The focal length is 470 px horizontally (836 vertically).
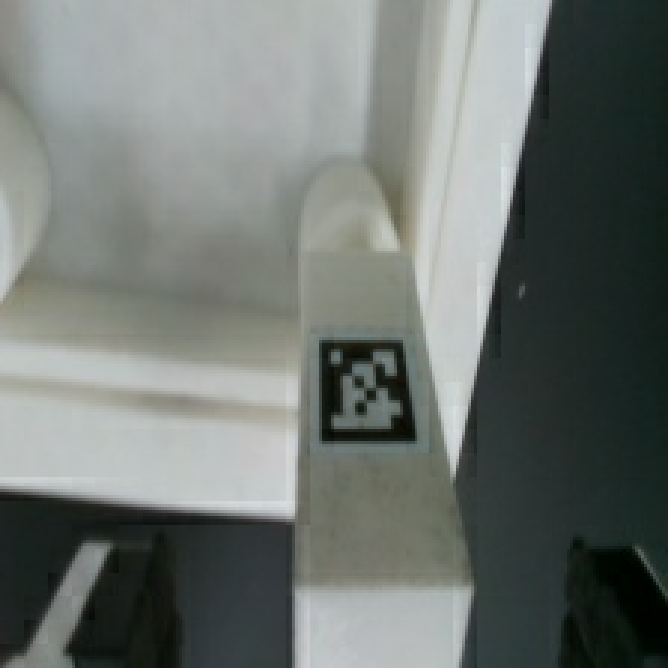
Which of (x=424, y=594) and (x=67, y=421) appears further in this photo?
(x=67, y=421)

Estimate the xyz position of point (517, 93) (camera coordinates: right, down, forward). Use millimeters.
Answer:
(52, -38, 137)

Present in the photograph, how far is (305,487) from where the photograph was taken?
9.4 cm

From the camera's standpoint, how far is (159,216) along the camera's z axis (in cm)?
16.2

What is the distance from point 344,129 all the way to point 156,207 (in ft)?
0.216

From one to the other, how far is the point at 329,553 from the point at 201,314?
9.7 cm

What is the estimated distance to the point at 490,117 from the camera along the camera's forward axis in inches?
5.44

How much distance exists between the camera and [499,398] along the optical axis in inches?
8.02

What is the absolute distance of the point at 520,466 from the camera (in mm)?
216

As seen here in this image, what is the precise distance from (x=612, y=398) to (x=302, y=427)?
171 mm

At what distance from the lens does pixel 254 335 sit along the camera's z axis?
166mm

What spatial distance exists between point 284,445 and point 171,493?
0.039 metres

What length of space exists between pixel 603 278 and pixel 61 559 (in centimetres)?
23.5

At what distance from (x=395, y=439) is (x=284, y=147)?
0.272 ft

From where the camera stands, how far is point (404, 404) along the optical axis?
0.105m

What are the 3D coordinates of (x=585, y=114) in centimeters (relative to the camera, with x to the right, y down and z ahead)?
(9.0, -4.4, 17.3)

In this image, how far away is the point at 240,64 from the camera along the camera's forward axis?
5.96 inches

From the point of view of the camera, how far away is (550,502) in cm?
22.4

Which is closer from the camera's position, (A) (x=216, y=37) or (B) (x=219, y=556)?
(A) (x=216, y=37)

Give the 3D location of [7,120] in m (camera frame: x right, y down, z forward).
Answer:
(-0.100, -0.035, 0.142)

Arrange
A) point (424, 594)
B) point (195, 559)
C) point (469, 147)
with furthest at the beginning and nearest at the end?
1. point (195, 559)
2. point (469, 147)
3. point (424, 594)

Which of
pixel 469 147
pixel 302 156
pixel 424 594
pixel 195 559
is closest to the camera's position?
pixel 424 594
